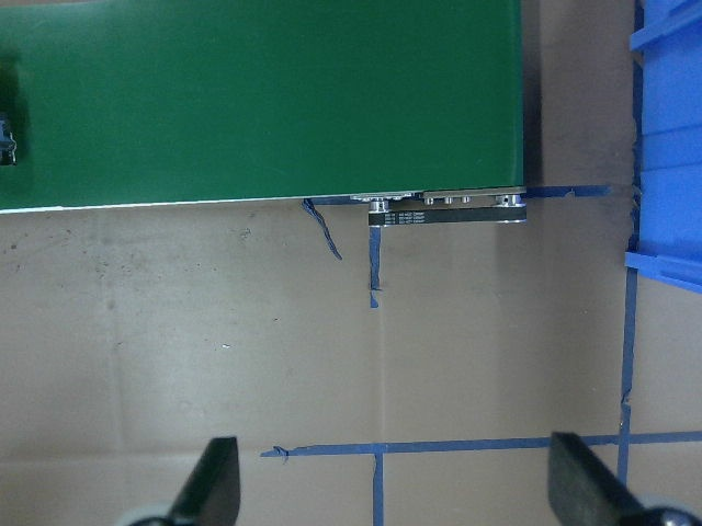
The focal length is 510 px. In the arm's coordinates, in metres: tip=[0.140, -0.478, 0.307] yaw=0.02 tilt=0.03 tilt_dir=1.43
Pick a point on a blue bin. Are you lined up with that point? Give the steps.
Blue bin: at (669, 256)
Going straight down, the gripper lands at: (366, 305)
Error right in the image ≈ 0.240 m
Error up in the image ≈ 0.042 m
Image right, in the arm's axes = (cos(yaw), sin(yaw)) = (cos(0.02), sin(0.02)) = (1.000, 0.020)
Image up, in the arm's axes = (-sin(yaw), cos(yaw)) = (-0.020, 1.000)
Move = error right × image right + error up × image up = 0.240 × (1.000, 0.020) + 0.042 × (-0.020, 1.000) = (0.239, 0.047) m
Goal = tip + move = (0.140, -0.478) + (0.239, 0.047) = (0.379, -0.431) m
Length of the move = √(0.239² + 0.047²) = 0.244 m
Lined up (within 0.02 m)? 0.244 ≥ 0.02, so no
